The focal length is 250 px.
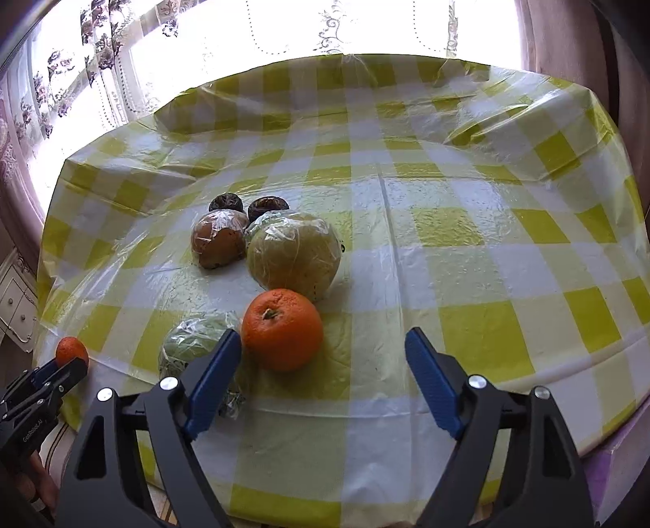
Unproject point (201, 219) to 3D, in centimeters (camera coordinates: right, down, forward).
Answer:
(-11.2, -4.4, 20.7)

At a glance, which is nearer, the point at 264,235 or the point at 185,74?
the point at 264,235

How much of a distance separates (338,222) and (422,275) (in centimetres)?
9.1

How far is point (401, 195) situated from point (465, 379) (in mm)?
202

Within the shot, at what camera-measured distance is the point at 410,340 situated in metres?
0.106

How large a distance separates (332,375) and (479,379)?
0.079 metres

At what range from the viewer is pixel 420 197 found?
0.232 metres

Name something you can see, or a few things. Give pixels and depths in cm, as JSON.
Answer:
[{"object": "smooth orange", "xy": [281, 329], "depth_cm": 11.4}, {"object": "yellow-and-white checked plastic cloth", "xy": [467, 252], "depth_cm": 17.1}, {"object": "wrapped yellow fruit", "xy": [293, 256], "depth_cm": 14.4}, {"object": "wrapped brown fruit", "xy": [219, 244], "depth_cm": 19.5}, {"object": "wrapped green fruit", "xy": [191, 345], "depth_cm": 11.2}]

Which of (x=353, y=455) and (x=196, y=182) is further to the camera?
(x=196, y=182)

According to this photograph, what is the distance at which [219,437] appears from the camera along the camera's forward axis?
0.351 feet

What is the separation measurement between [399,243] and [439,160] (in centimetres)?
18.9

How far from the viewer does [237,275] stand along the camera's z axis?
19.4cm

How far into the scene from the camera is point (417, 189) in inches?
9.55

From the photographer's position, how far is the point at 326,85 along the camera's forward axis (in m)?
0.419

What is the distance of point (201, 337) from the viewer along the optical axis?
4.61 inches

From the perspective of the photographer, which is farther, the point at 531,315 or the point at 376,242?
the point at 376,242

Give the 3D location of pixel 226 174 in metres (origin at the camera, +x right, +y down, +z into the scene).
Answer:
(-0.161, -0.154, 0.371)

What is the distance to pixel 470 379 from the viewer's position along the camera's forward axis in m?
0.070
